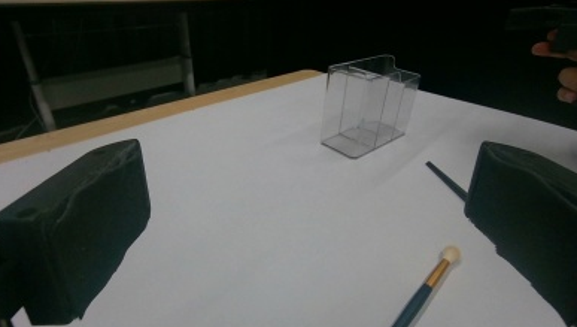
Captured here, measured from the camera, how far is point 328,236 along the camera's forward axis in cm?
28.5

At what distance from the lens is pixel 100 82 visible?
5.299 feet

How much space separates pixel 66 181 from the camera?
0.194ft

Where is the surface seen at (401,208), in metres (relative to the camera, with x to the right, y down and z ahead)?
(0.114, 0.045, 0.325)

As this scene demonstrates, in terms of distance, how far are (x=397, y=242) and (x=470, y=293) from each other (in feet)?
0.214

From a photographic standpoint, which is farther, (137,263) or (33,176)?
(33,176)

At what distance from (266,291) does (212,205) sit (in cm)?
11.3

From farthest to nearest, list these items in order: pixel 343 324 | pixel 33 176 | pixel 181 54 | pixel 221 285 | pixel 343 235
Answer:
pixel 181 54 > pixel 33 176 > pixel 343 235 > pixel 221 285 > pixel 343 324

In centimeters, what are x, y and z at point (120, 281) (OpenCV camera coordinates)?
(-12.3, 8.6, 23.3)

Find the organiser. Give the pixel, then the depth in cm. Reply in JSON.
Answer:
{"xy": [370, 103], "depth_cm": 37.2}

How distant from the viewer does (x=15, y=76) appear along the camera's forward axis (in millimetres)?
1475

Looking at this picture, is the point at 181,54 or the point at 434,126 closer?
the point at 434,126

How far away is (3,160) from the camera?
0.388 metres

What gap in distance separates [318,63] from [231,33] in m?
1.379

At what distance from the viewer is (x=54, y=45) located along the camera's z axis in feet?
5.261

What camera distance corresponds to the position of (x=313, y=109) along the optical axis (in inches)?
21.35

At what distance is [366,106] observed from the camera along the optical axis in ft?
1.212

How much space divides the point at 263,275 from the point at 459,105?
520 mm
